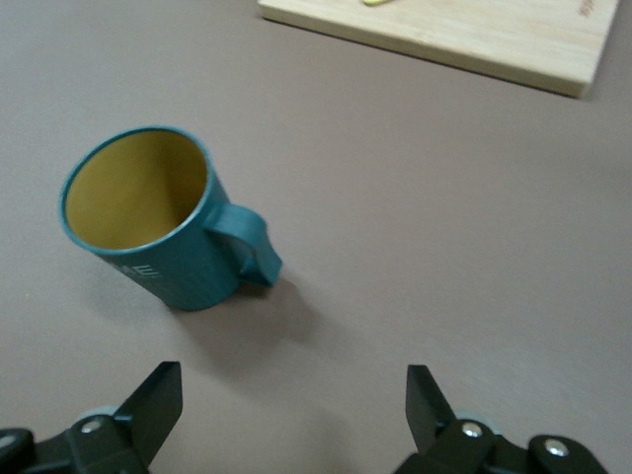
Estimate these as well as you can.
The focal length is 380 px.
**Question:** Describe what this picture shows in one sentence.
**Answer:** A teal mug with a yellow inside sits on a plain grey surface near the corner of a pale wooden board, with two black gripper fingers at the bottom of the view.

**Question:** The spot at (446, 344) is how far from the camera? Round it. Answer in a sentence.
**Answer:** The camera is 9 inches from the spot at (446, 344).

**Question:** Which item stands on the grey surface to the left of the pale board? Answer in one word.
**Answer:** Mug

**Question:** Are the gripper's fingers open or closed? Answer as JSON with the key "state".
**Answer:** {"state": "open"}

